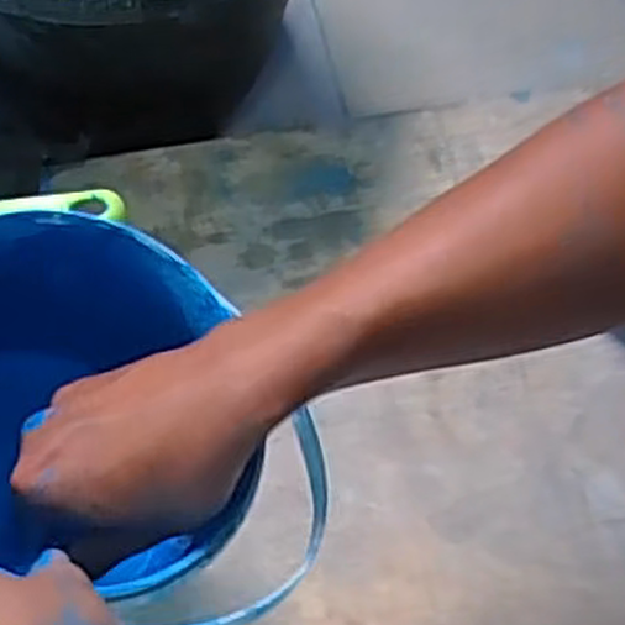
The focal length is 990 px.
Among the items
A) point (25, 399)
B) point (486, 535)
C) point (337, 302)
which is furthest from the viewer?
point (486, 535)

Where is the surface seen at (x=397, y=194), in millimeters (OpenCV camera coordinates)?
(55, -81, 685)

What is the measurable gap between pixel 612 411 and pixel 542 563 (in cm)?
10.3

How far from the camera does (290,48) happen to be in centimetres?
77.6

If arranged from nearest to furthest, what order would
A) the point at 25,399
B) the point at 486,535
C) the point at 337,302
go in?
1. the point at 337,302
2. the point at 25,399
3. the point at 486,535

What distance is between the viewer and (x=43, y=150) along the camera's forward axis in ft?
2.053

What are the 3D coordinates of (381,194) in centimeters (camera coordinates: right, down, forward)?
(4.5, -8.0, 68.1)

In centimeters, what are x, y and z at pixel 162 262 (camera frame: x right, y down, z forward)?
(-7.3, -2.4, 47.2)

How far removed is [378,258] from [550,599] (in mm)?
290

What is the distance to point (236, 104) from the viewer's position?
0.757 m

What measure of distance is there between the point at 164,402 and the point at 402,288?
0.104m

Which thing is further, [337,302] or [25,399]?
[25,399]

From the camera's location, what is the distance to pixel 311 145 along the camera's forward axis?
26.91 inches

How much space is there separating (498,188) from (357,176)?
0.885 feet

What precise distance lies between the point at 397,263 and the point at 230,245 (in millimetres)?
266

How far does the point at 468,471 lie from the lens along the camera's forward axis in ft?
2.040

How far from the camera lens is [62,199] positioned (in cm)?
53.6

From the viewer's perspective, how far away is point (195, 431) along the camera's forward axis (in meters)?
0.385

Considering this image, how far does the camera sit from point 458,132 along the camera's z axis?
2.281 ft

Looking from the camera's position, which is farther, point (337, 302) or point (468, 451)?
point (468, 451)

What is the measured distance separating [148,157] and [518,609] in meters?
0.364

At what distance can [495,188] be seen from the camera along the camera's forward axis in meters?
0.420
